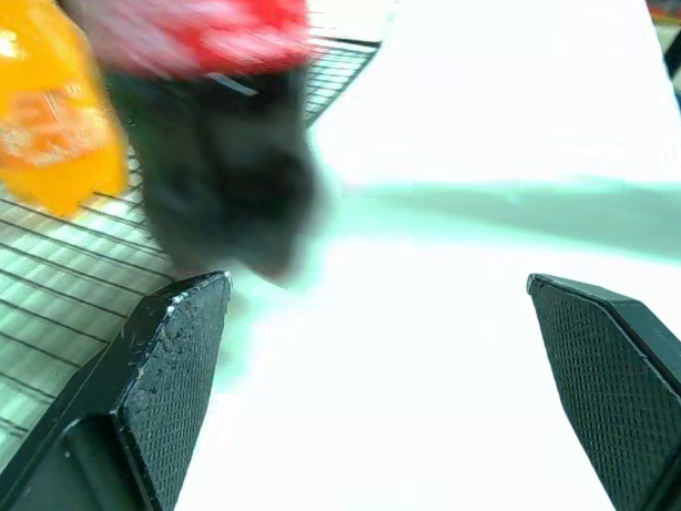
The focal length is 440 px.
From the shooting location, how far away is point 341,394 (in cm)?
17.3

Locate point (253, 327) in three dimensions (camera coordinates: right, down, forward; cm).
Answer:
(-3.8, 3.1, 19.3)

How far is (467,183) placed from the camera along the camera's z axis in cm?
26.6

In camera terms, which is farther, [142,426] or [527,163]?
[527,163]

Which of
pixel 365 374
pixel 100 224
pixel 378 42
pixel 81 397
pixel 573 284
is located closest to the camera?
pixel 81 397

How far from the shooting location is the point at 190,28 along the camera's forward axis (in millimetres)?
96

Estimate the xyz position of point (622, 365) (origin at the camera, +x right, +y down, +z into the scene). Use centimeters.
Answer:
(4.4, 1.7, 6.8)

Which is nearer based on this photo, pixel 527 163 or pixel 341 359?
pixel 341 359

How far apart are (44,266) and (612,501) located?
25.0 cm

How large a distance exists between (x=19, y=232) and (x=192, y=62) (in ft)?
0.67

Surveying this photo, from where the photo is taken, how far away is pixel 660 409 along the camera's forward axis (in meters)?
0.06

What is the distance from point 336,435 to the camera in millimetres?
161

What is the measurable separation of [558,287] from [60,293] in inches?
8.56

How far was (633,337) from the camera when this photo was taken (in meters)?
0.07

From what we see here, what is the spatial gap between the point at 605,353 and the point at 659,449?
0.02 m

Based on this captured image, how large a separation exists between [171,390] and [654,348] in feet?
0.24

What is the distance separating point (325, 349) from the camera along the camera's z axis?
187 mm

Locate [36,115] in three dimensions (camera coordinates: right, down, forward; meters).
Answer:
(-0.139, -0.064, 0.200)

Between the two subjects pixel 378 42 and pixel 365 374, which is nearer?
pixel 365 374

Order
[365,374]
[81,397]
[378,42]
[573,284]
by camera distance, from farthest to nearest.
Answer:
[378,42], [365,374], [573,284], [81,397]

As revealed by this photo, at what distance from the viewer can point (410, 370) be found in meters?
0.18

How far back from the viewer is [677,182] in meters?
0.27

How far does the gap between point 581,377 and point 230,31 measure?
0.10m
